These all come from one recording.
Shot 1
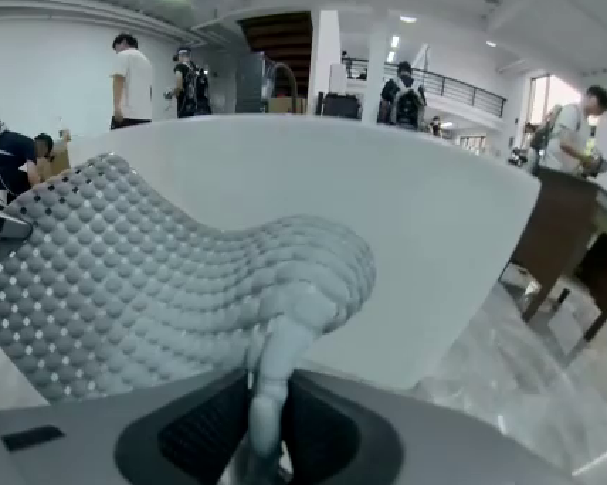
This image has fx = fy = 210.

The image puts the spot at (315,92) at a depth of 3.01 m.
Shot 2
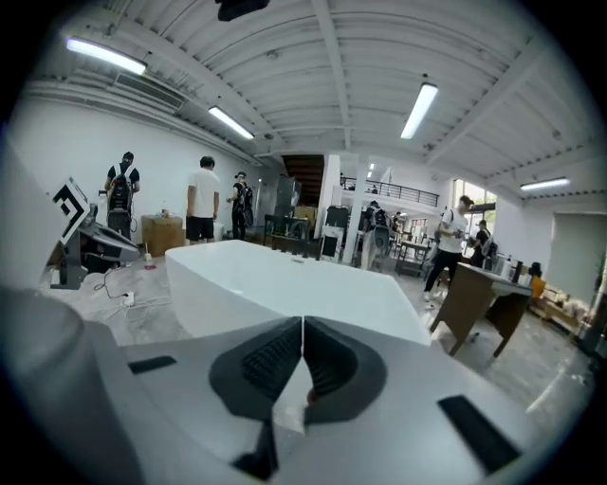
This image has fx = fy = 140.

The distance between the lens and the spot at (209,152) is 2.77 m.
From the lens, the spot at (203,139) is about 2.24 m away.
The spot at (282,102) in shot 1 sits 2.90 m from the camera.
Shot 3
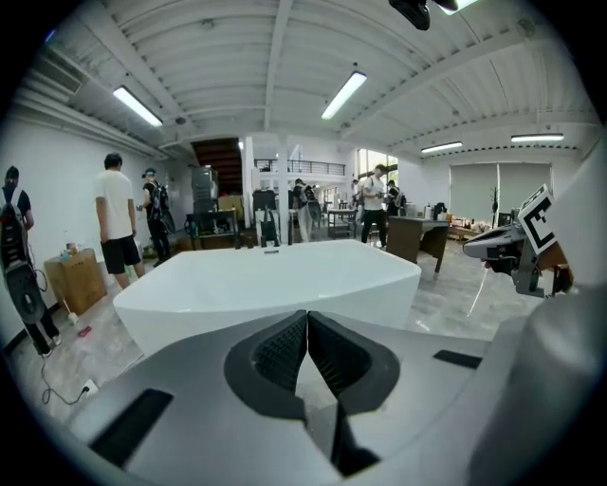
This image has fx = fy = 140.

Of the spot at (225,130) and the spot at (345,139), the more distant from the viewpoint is the spot at (345,139).
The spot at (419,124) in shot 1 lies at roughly 2.06 m from the camera.
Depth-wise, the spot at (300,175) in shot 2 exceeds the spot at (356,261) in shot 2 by 1.06 m.
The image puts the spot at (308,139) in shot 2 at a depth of 2.91 m.
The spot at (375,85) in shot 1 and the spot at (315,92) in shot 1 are 0.93 m apart.
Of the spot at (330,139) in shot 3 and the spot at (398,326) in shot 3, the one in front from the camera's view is the spot at (398,326) in shot 3.
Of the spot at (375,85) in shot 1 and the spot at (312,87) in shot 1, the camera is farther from the spot at (312,87) in shot 1.
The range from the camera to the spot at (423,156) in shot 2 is 2.35 m.
